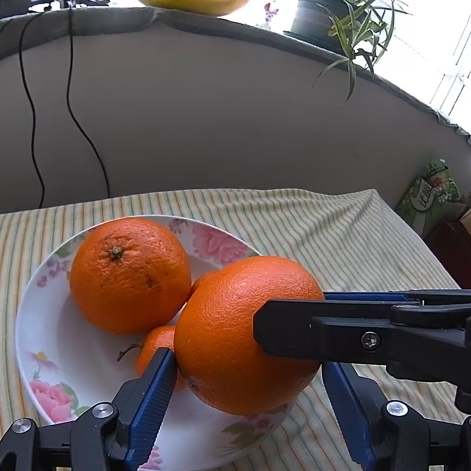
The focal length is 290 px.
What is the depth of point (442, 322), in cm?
6.1
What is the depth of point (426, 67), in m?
1.210
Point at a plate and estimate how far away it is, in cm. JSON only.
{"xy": [70, 368], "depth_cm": 13.8}
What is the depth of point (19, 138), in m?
0.272
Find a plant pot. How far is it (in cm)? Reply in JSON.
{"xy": [304, 25], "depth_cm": 37.9}
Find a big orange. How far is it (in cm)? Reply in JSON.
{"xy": [224, 366], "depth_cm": 10.1}
